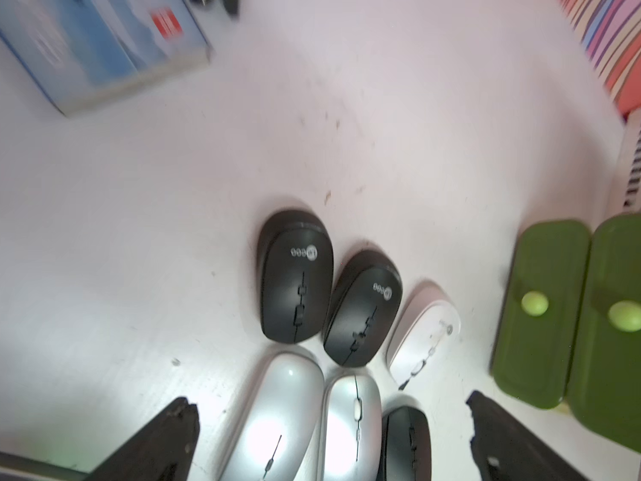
what's the in-plane offset to the silver mice from the tool tip's line
Don't use digits.
Left by four centimetres and down by twelve centimetres.
Where along the depth axis is the silver mice, counting from the camera? Don't use digits.
Twenty-one centimetres.
